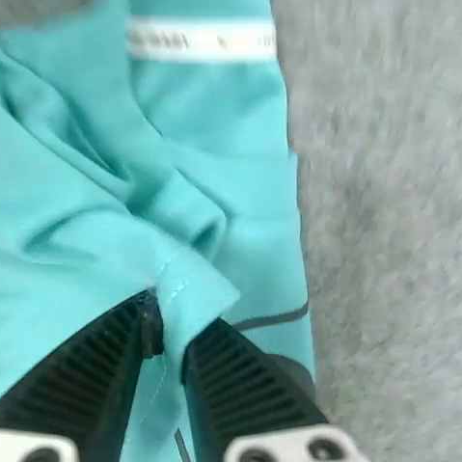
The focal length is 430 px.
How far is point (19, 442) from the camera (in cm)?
7.2
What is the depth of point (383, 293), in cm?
18.3
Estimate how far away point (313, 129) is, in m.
0.161
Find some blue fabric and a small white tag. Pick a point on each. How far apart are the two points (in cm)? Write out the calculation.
Blue fabric: at (107, 184), depth ≈ 13.5 cm
Small white tag: at (154, 38), depth ≈ 13.1 cm
Gap in the image plane ≈ 4.6 cm
Depth gap = 13.5 - 13.1 = 0.4 cm
Distance = √(gap in the image plane² + depth gap²) = √(4.6² + 0.4²) = 4.6 cm
